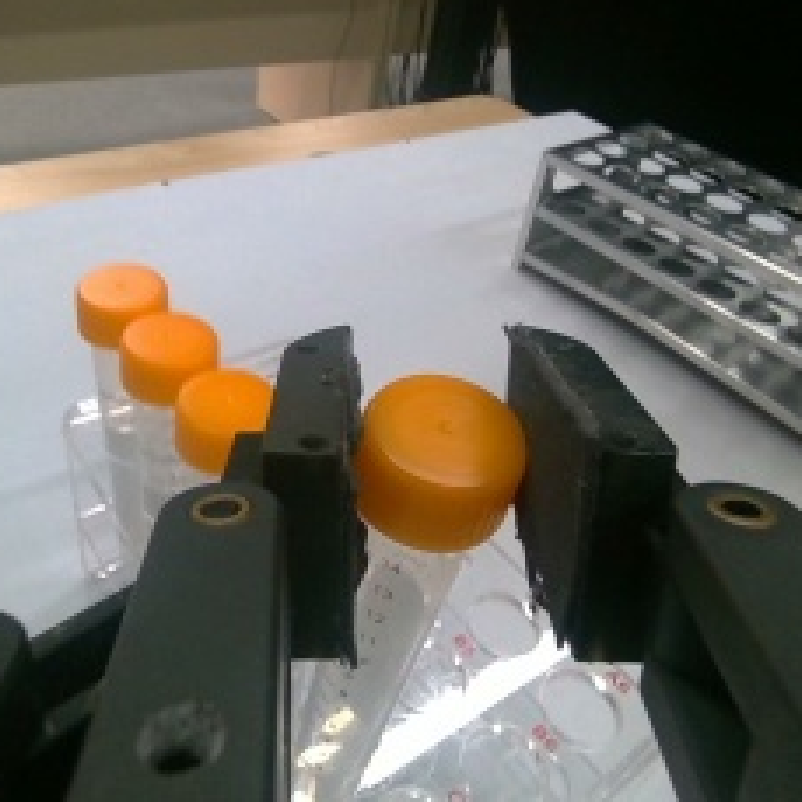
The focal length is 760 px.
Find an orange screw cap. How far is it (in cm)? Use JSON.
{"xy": [169, 341], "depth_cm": 16.0}
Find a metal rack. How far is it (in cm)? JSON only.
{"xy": [702, 250], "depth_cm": 37.6}
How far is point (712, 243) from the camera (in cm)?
35.2
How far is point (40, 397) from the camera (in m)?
0.32
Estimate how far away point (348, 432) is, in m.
0.09
